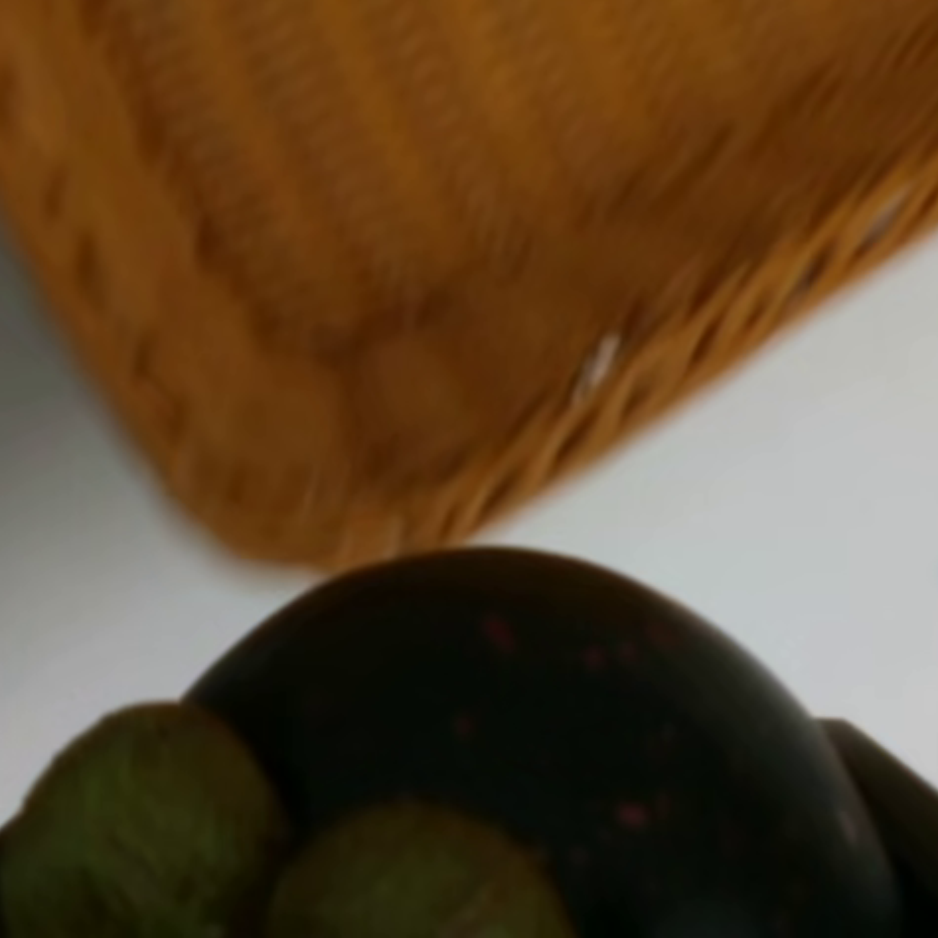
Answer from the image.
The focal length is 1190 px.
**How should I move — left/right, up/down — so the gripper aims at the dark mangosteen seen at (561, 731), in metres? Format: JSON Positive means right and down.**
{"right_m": 0.005, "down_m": -0.028}

